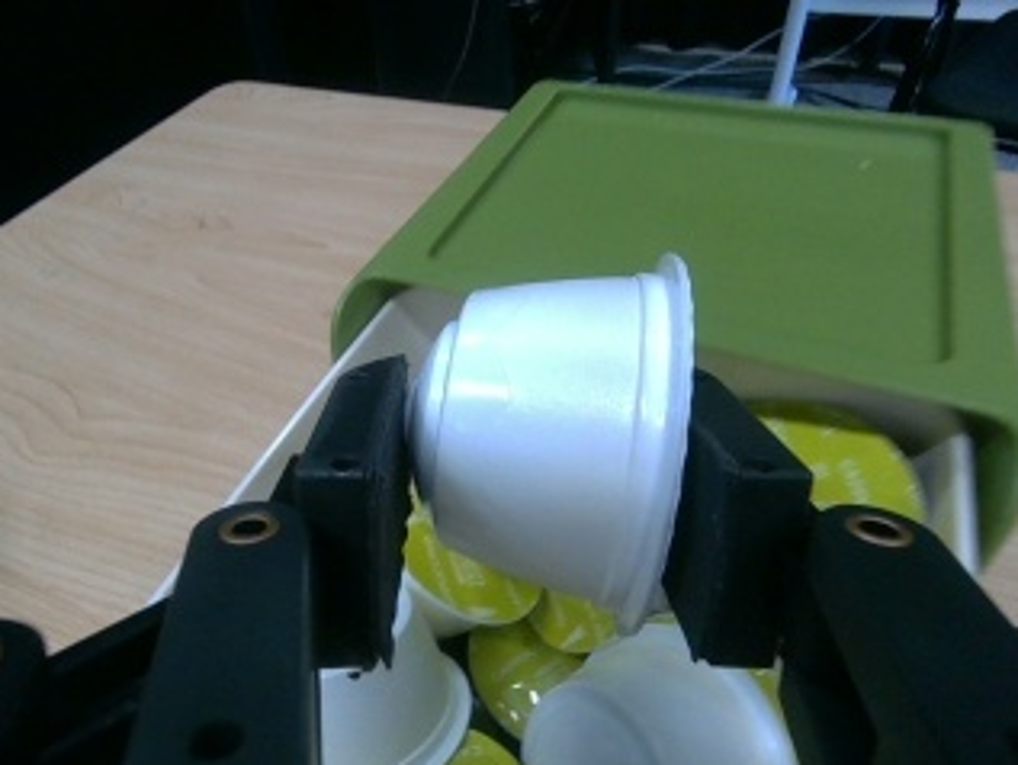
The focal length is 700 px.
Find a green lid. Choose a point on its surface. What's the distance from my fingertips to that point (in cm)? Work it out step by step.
Where the fingertips would meet: at (507, 426), depth ~ 11.2 cm
Green lid: at (820, 207), depth ~ 18.2 cm
Forward = object depth - fingertip depth = 18.2 - 11.2 = 7.0 cm
Right of the fingertips ~ 8.8 cm
Down from the fingertips ~ -5.3 cm
Distance = sqrt(forward**2 + right**2 + down**2) = sqrt(7.0**2 + 8.8**2 + (-5.3)**2) = 12.4 cm
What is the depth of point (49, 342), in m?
0.376
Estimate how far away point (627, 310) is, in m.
0.084
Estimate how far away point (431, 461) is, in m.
0.086
